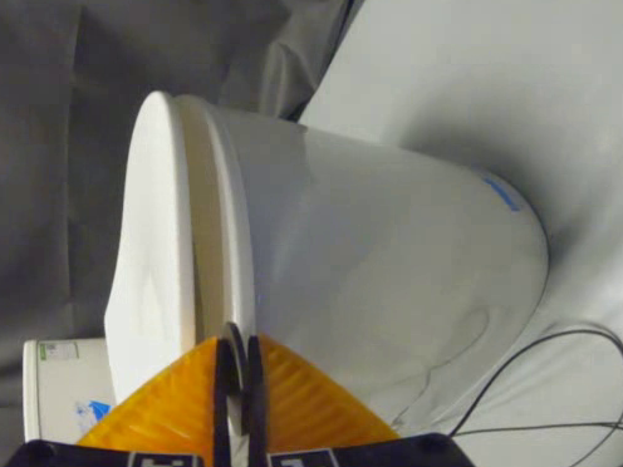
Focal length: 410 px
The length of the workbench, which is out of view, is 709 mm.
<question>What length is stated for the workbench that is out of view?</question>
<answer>709 mm</answer>
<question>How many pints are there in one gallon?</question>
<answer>There are eight pints in one gallon.</answer>
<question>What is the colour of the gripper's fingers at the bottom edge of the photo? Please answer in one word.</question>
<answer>Orange</answer>
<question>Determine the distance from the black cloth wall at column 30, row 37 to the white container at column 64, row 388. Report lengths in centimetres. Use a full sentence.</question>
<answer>The segment joining the black cloth wall at column 30, row 37 and the white container at column 64, row 388 has a length of 78.7 cm.</answer>
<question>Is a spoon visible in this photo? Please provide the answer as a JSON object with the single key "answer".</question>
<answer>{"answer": "no"}</answer>
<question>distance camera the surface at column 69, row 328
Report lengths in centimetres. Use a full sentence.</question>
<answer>The depth of the surface at column 69, row 328 is 111.8 cm.</answer>
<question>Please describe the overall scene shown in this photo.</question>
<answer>A white object resembling a toilet appears sideways in the frame, with its lid to the left and its base to the right on a pale surface. Dark cloth hangs behind it, and a white box-like object with a blue mark is partly visible at the lower left. Orange gripper fingers extend in from the bottom edge, and thin black cables lie at the lower right.</answer>
